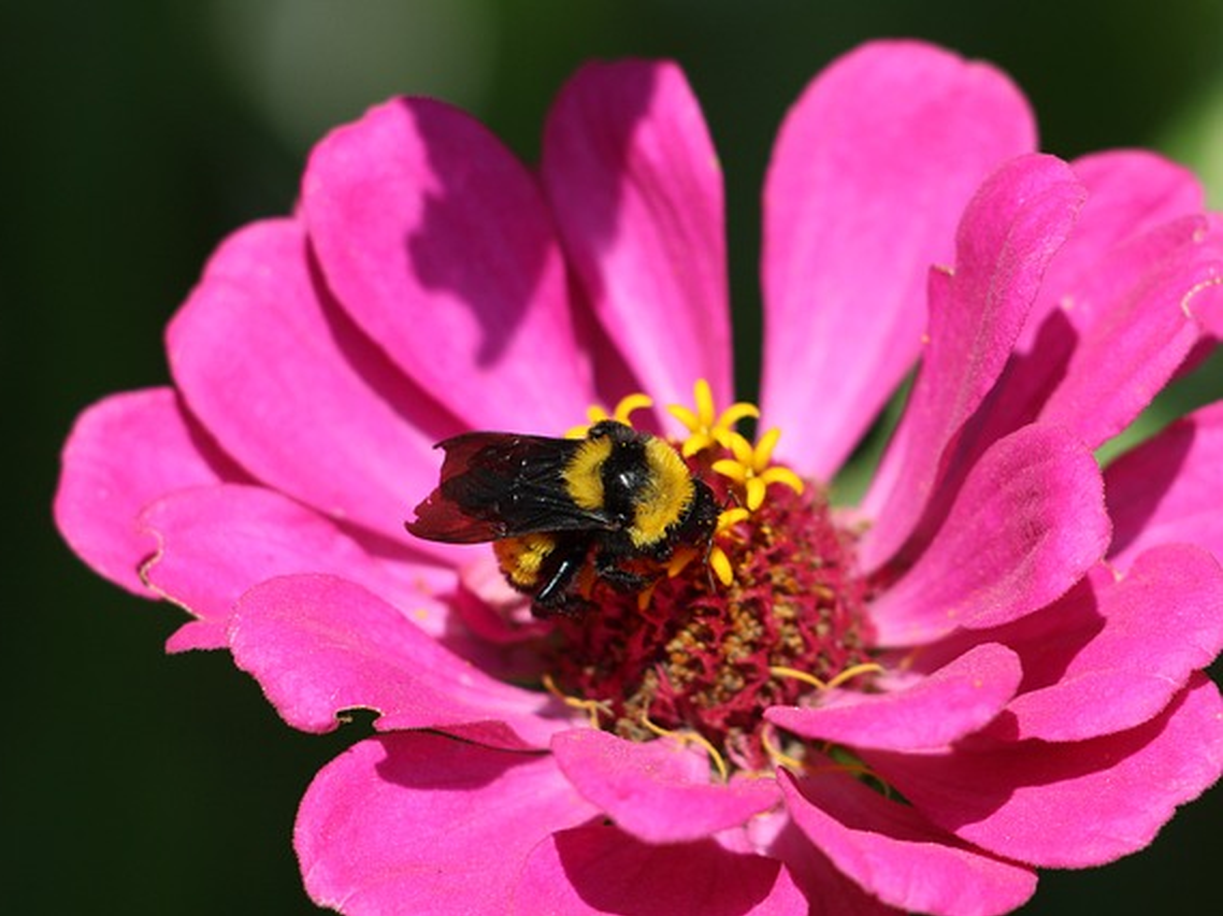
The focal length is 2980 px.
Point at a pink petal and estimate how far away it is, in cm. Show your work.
Position in the image: (869, 231)
Edges: (787, 459), (929, 46)
Apparent size = √((929 − 787)² + (459 − 46)²) = 437 px
Physical size ≈ 2.9 cm
Depth = focal length × physical size / apparent size = 2980 × 2.9 / 437 = 19.8 cm
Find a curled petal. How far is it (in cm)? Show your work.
Position in the image: (968, 336)
Edges: (869, 568), (1045, 160)
Apparent size = √((1045 − 869)² + (568 − 160)²) = 444 px
Physical size ≈ 2.6 cm
Depth = focal length × physical size / apparent size = 2980 × 2.6 / 444 = 17.5 cm
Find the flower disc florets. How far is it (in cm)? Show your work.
Position in the image: (723, 611)
Edges: (628, 736), (813, 487)
Apparent size = √((813 − 628)² + (736 − 487)²) = 310 px
Physical size ≈ 1.9 cm
Depth = focal length × physical size / apparent size = 2980 × 1.9 / 310 = 18.3 cm
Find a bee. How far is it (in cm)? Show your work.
Position in the image: (568, 508)
Edges: (420, 504), (718, 514)
Apparent size = √((718 − 420)² + (514 − 504)²) = 298 px
Physical size ≈ 1.8 cm
Depth = focal length × physical size / apparent size = 2980 × 1.8 / 298 = 18.0 cm
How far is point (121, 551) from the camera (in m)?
0.182
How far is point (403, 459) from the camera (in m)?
0.198
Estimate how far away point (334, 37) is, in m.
0.259
